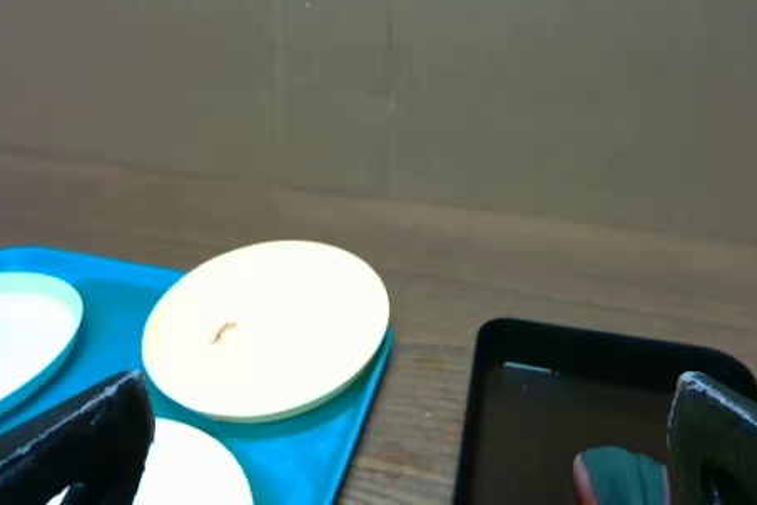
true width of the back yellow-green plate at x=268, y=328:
18.5 cm
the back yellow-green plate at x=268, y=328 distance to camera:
44.0 cm
